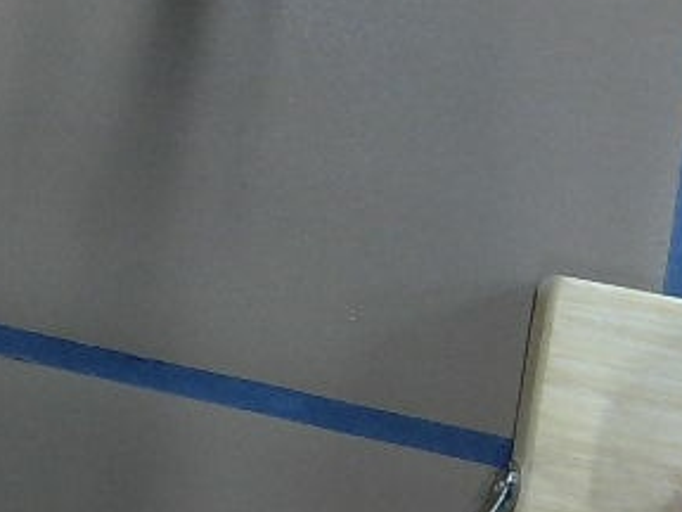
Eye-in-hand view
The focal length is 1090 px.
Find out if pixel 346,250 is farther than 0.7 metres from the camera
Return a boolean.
false
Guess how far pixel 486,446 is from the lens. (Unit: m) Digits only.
0.379
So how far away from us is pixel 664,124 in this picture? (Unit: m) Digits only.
0.398
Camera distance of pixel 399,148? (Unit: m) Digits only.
0.384
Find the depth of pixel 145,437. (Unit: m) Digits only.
0.363
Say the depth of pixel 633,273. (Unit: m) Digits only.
0.392
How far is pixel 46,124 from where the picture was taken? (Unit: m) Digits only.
0.367
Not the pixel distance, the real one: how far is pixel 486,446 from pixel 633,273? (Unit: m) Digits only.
0.077
